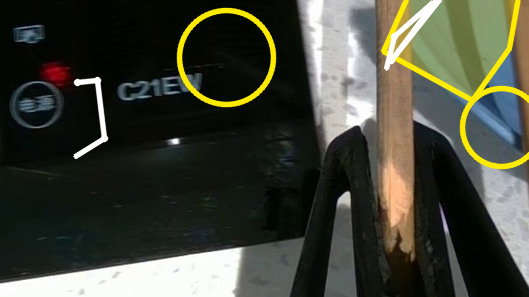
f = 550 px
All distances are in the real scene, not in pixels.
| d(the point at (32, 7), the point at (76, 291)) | 78 mm |
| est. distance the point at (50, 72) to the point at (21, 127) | 17 mm |
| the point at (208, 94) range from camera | 150 mm |
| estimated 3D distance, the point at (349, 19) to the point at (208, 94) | 46 mm |
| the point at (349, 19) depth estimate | 158 mm |
